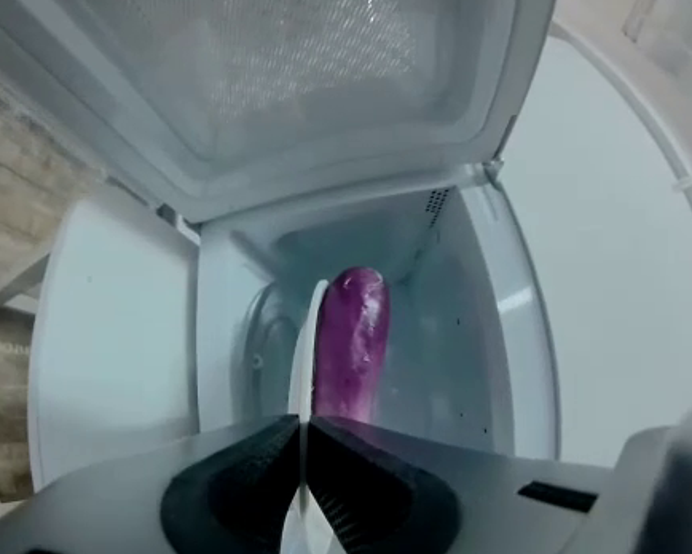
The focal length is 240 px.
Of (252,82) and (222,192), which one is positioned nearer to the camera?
(252,82)

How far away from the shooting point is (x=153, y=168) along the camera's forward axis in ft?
0.344

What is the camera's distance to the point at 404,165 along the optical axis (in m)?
0.150

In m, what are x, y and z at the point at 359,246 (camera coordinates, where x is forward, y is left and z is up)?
(0.236, -0.013, 0.030)

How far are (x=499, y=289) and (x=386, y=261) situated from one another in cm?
15.0

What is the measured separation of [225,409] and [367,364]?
0.103 meters

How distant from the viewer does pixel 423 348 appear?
33.7 cm

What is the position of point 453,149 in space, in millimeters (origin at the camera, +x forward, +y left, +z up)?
(141, -69, 79)

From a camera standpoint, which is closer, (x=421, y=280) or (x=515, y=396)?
(x=515, y=396)

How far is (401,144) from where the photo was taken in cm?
13.4

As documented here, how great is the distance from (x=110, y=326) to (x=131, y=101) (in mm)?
113

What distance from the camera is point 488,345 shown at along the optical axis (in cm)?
15.6

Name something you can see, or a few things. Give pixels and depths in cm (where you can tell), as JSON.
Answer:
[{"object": "eggplant", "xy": [349, 348], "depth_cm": 12.8}, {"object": "open door", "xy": [265, 37]}, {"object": "plate", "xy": [308, 348]}]

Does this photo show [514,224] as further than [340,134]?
Yes

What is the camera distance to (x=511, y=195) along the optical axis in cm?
15.8

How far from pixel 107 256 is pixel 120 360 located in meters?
0.059

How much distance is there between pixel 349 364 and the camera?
12.7 centimetres

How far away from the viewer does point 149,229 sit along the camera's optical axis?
12.4cm
